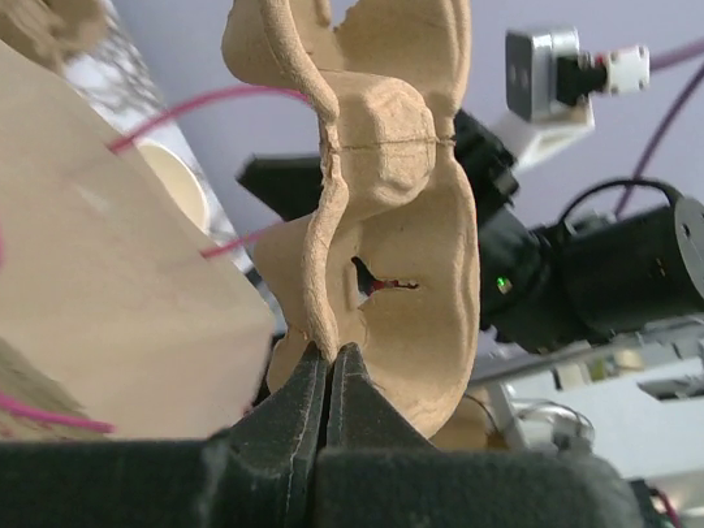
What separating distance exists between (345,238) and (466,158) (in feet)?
0.354

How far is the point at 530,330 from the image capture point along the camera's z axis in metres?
0.296

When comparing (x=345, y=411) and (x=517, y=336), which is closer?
(x=345, y=411)

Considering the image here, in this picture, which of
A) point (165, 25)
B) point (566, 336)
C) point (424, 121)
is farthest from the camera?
point (165, 25)

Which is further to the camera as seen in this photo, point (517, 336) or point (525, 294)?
point (517, 336)

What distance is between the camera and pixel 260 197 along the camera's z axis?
26.5cm

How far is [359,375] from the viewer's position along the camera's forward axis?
11.1 cm

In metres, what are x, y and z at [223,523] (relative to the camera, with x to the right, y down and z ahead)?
(-0.011, 0.021, 0.041)

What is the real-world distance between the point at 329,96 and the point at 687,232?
7.75 inches

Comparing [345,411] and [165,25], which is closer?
[345,411]

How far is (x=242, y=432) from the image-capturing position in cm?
8.1

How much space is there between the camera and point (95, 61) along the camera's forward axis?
0.681 metres

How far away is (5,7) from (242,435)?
21.79 inches

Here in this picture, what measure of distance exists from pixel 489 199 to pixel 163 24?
73.0 centimetres

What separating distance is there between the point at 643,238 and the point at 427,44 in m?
0.154

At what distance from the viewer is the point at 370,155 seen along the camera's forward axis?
5.60 inches

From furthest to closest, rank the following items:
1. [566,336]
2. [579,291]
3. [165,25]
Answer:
1. [165,25]
2. [566,336]
3. [579,291]

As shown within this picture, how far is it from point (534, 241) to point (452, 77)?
155 mm

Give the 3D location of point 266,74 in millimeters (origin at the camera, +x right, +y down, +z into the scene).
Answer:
(-24, -53, 144)

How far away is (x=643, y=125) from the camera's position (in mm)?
723

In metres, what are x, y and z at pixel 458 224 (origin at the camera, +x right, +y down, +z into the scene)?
(0.036, -0.013, 0.172)

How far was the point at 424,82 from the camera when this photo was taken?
0.160 meters

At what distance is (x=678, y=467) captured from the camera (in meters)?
2.204
